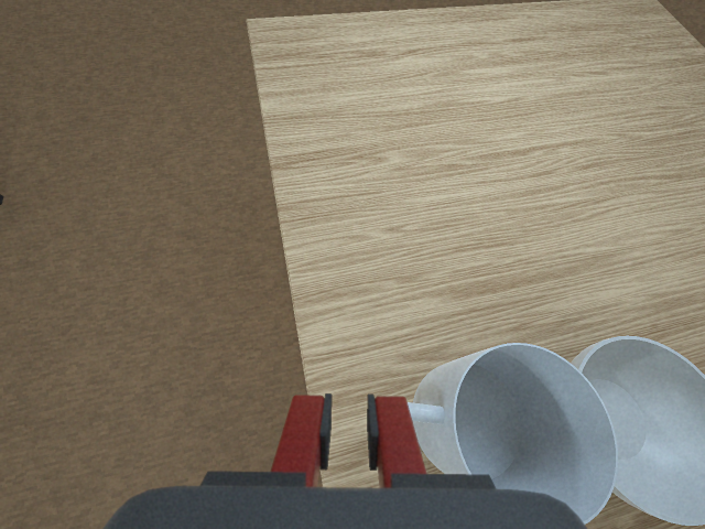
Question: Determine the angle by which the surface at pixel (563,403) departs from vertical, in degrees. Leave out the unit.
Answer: 0

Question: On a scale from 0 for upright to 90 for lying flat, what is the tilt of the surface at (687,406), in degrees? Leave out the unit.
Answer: 29

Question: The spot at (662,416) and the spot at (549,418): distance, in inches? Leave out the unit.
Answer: 5.0

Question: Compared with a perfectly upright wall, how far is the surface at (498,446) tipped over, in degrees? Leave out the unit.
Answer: 90

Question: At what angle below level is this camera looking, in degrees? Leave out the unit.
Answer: 66

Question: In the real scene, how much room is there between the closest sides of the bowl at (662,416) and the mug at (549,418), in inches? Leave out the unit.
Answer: 0.7

